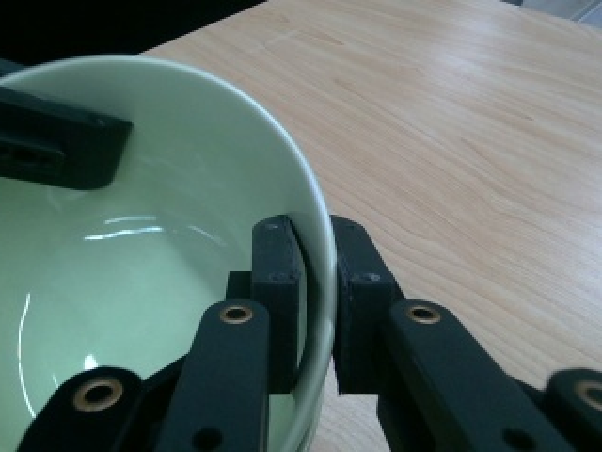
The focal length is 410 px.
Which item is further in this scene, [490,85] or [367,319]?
[490,85]

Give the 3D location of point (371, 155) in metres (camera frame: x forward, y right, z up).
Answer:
(0.283, 0.047, 0.048)

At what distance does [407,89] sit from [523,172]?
0.114 meters

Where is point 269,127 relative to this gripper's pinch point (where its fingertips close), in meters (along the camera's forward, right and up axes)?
(-0.021, -0.008, 0.029)

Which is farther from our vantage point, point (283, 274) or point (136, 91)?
point (136, 91)

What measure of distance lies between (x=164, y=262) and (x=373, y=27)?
355 mm

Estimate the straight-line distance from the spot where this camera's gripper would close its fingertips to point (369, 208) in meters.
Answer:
0.146

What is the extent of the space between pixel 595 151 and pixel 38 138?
331 mm

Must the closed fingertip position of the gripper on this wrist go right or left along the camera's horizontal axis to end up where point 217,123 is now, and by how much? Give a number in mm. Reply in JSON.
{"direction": "left", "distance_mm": 22}

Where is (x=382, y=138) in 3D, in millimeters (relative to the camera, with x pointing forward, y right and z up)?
(296, 57, 62)

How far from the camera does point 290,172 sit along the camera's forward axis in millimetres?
92

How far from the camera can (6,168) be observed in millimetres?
86

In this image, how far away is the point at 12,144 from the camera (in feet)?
0.273

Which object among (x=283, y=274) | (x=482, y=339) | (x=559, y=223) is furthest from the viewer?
(x=559, y=223)

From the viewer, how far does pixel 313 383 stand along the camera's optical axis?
72 millimetres

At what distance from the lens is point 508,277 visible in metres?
0.222

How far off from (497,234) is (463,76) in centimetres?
17.3

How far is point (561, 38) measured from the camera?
398 millimetres

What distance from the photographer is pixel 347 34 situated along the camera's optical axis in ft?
1.308

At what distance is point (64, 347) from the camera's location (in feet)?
0.459

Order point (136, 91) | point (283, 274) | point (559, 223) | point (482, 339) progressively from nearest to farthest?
point (283, 274) < point (136, 91) < point (482, 339) < point (559, 223)

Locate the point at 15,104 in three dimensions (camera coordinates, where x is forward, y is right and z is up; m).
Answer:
(0.082, -0.060, 0.026)

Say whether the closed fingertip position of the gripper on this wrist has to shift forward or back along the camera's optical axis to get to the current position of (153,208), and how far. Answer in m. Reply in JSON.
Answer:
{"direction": "forward", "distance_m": 0.032}

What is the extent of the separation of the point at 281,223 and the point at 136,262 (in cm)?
8.4

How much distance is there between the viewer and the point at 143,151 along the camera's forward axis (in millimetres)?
122

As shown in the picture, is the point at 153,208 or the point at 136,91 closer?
the point at 136,91

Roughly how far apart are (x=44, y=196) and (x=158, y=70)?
2.36 inches
